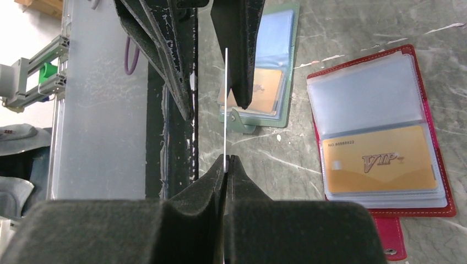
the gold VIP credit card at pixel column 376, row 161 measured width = 55 millimetres
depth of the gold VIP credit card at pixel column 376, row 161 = 219 millimetres
